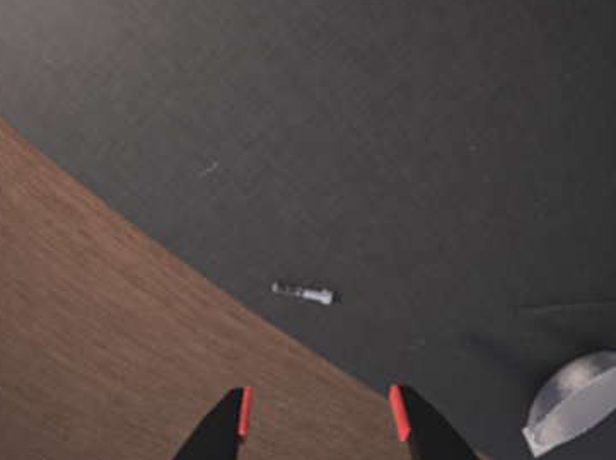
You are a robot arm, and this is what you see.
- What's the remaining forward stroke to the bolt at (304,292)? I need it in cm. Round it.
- 13 centimeters.
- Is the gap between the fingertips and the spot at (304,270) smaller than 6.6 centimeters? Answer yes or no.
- No.
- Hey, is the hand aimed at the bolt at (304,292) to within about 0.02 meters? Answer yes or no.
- No.
